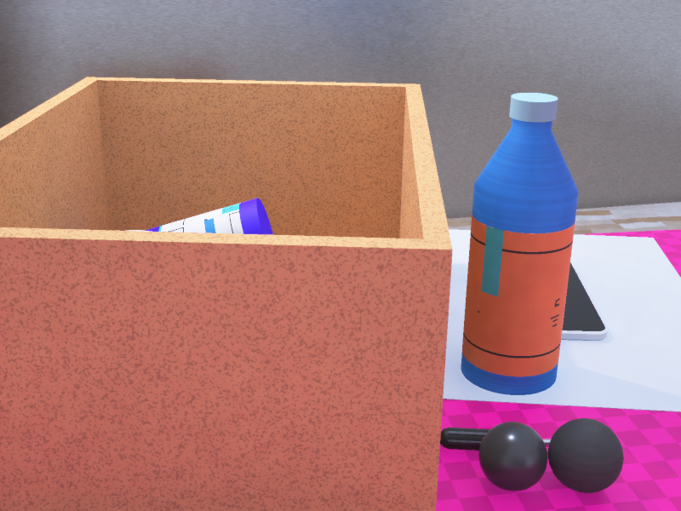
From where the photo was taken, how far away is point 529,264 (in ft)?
1.905

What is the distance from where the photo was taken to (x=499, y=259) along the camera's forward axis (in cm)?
58.6

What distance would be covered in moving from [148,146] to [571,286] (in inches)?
15.75

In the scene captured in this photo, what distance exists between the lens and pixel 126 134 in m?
0.798

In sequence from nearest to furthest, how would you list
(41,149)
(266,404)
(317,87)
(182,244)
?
(182,244), (266,404), (41,149), (317,87)

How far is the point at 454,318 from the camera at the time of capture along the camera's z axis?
2.394 ft

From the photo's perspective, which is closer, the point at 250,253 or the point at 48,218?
the point at 250,253

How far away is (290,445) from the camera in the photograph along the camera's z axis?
0.457 meters

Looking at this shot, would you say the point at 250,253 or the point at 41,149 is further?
the point at 41,149

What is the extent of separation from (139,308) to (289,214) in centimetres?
39.8

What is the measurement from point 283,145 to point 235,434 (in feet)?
1.282

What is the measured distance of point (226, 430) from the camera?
0.455 metres

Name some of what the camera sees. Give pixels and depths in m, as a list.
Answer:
- bottle (519, 255): 0.579 m
- ball (512, 456): 0.498 m

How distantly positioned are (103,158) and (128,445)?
0.408 metres

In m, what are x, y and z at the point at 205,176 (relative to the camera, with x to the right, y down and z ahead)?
(-0.124, -0.073, 0.810)

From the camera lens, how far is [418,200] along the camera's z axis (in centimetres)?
48.6

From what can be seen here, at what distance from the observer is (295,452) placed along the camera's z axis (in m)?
0.458

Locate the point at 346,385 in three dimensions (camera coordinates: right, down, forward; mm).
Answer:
(3, 65, 442)
